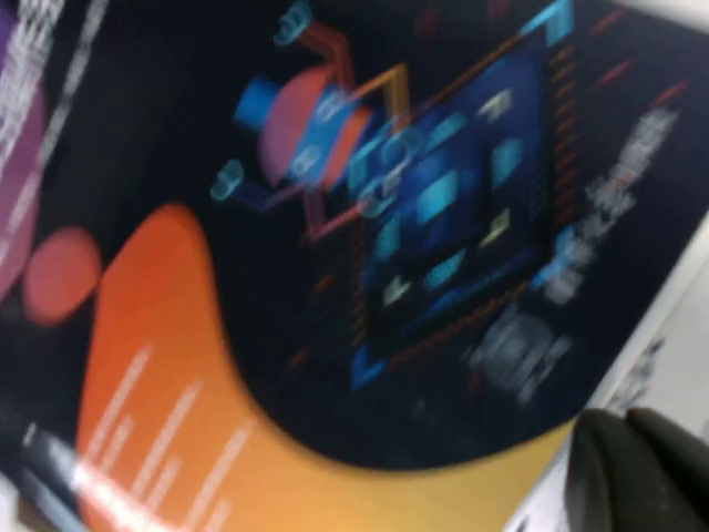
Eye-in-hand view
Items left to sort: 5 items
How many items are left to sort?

There are 5 items left to sort.

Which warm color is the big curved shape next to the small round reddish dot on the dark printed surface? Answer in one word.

Orange

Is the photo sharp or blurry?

The photo is blurry.

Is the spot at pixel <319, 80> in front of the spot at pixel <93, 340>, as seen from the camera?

yes

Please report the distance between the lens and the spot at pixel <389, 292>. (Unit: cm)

15.5

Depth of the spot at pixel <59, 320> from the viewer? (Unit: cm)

20.2

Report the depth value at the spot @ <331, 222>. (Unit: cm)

16.3

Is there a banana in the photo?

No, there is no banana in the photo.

